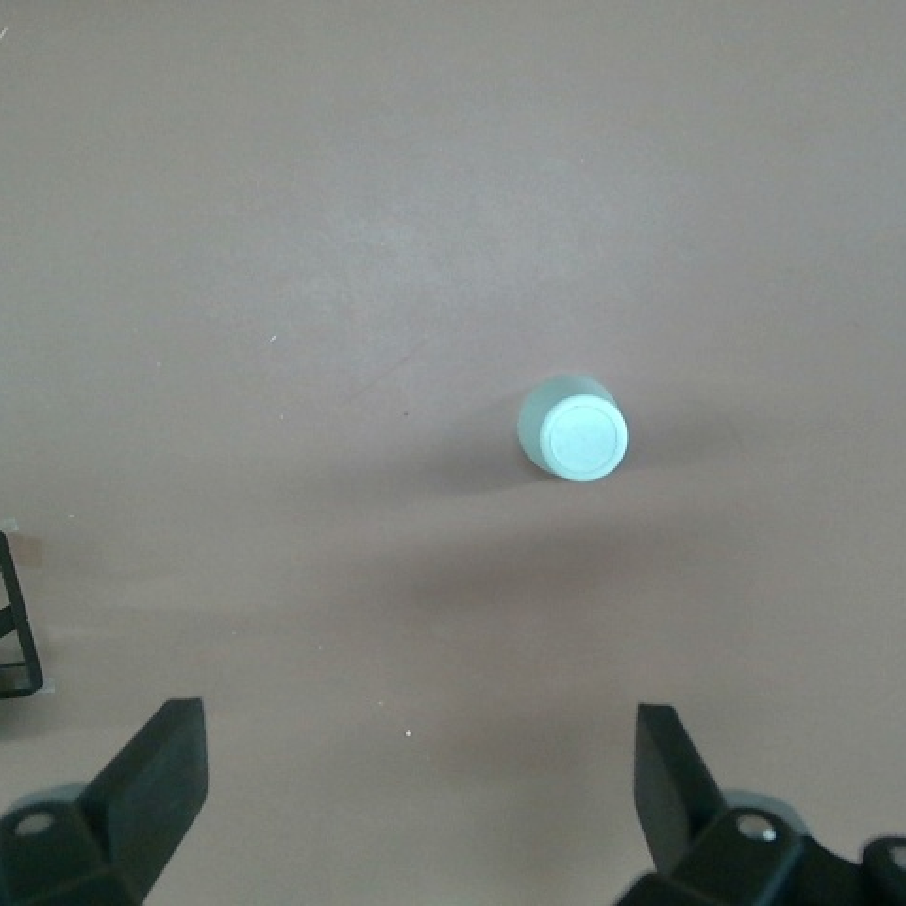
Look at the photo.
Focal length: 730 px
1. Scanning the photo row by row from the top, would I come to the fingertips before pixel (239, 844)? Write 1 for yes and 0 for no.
1
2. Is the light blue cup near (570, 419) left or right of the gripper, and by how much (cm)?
right by 7.3 centimeters
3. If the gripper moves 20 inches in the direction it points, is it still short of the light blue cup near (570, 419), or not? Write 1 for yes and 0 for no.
0
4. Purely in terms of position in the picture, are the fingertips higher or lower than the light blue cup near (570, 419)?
lower
